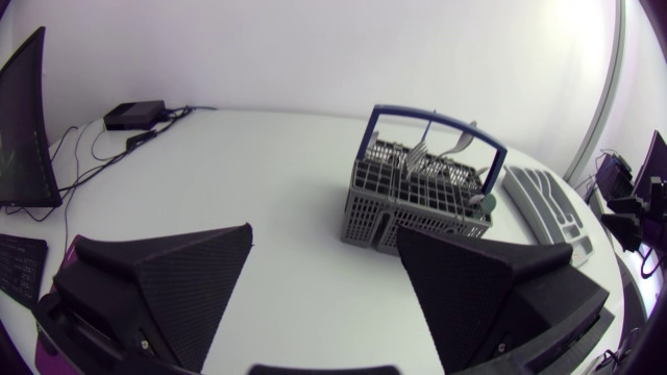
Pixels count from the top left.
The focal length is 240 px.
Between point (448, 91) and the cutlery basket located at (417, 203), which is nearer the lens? cutlery basket located at (417, 203)
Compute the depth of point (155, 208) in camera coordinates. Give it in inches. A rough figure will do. 15
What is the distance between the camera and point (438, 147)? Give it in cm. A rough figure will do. 66
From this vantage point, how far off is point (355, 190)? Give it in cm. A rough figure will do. 30
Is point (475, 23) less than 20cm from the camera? no
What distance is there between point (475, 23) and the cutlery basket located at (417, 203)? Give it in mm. 660
